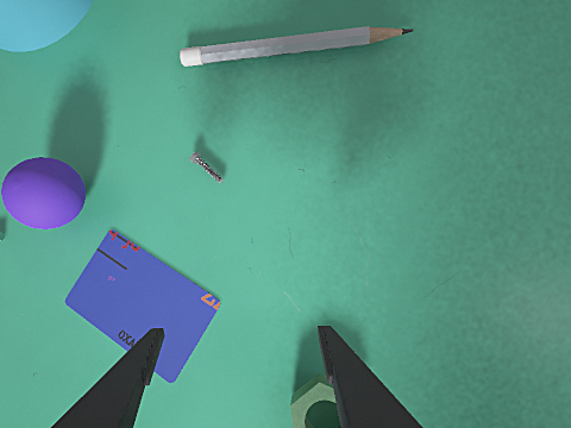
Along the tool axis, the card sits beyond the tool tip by 2 in.
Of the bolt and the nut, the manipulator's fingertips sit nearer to the nut.
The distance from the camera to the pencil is 8 in.
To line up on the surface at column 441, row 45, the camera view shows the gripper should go up.
